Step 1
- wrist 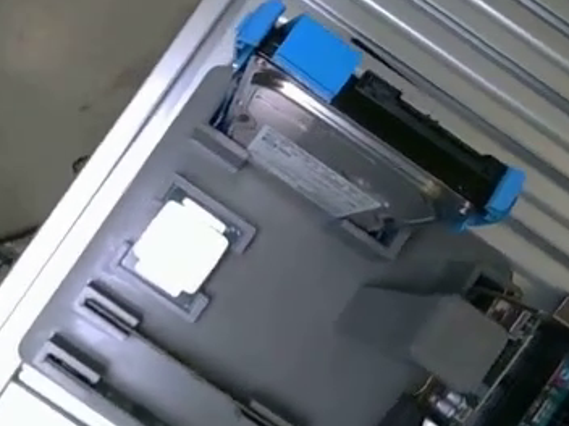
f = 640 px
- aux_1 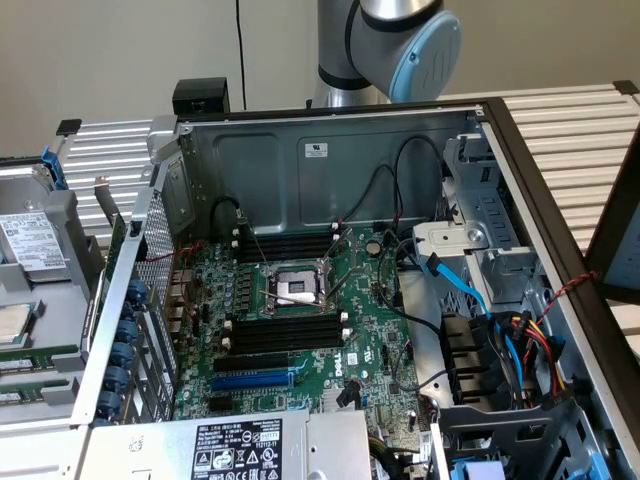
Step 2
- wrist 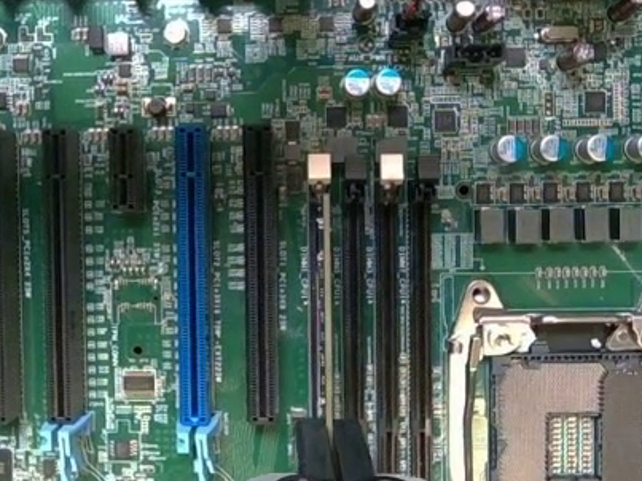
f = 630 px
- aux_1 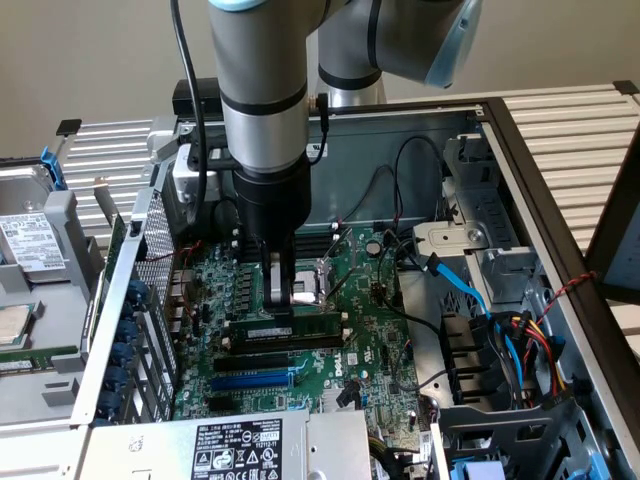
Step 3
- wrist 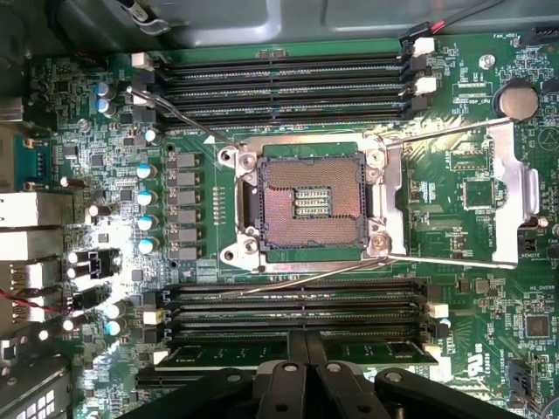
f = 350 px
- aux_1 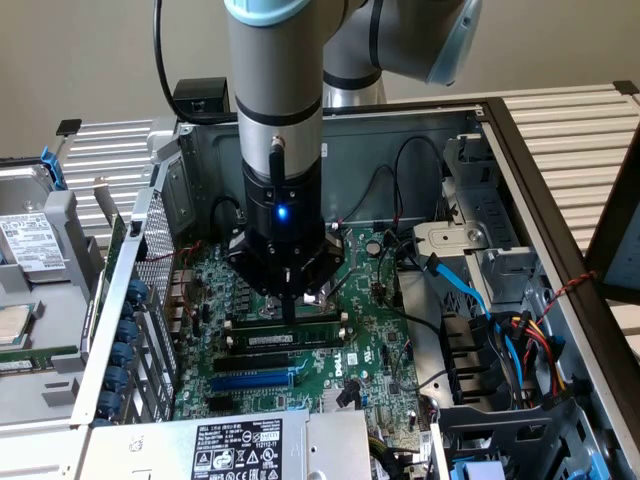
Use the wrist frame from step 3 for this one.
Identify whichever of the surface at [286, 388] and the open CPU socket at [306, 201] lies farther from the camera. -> the open CPU socket at [306, 201]
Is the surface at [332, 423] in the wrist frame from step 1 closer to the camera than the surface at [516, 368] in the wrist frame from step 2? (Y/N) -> N
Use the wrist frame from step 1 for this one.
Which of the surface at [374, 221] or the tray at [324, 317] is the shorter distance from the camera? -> the surface at [374, 221]
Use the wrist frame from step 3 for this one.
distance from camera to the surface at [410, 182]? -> 19.0cm
